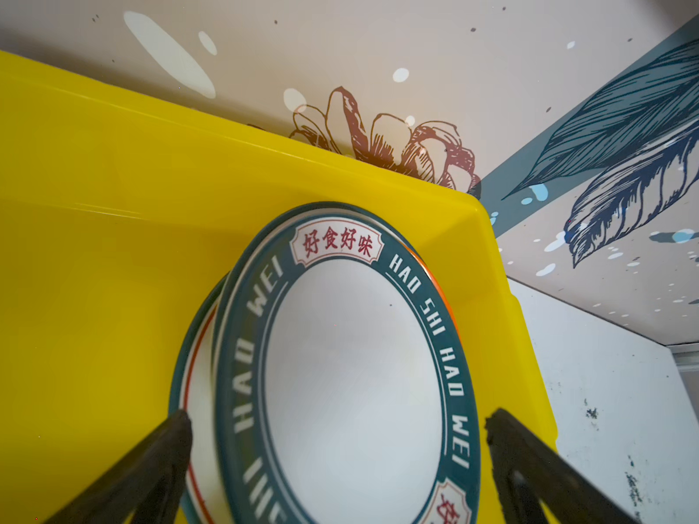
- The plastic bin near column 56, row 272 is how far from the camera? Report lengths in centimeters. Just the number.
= 16.7
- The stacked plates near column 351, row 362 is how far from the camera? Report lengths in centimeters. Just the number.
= 16.2
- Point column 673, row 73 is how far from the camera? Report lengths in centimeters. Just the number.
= 20.6
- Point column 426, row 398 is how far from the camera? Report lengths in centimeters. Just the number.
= 18.4
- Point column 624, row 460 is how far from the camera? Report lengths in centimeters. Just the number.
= 39.2
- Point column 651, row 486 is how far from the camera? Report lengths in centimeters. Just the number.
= 40.1
